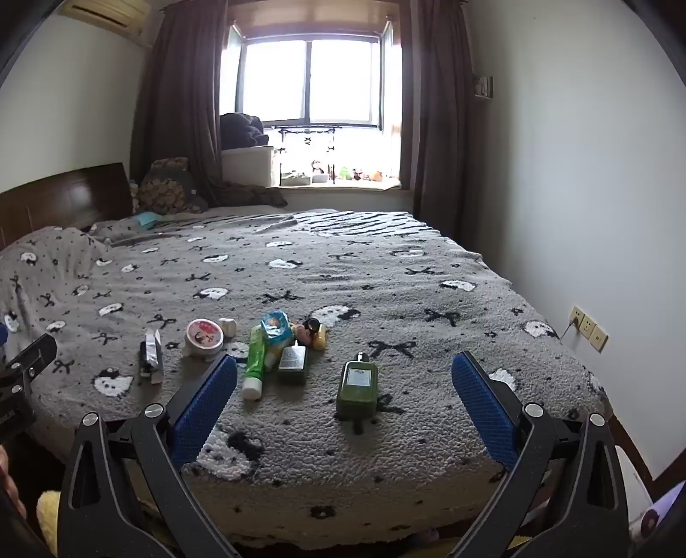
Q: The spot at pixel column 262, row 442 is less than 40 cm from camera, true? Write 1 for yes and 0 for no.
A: 1
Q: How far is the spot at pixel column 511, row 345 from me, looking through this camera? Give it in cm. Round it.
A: Approximately 41 cm.
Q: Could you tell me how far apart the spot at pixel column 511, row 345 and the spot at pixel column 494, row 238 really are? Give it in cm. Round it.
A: Approximately 145 cm.
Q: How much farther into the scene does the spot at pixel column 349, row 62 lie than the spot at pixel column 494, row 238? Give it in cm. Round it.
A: Approximately 37 cm.
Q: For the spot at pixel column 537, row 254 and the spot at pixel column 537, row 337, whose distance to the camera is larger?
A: The spot at pixel column 537, row 254.
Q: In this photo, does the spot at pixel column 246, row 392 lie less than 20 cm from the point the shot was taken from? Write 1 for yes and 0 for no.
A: 0
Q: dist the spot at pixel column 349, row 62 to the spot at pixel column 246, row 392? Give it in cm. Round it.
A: Approximately 286 cm.
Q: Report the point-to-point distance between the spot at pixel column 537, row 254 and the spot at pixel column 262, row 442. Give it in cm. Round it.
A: Approximately 154 cm.
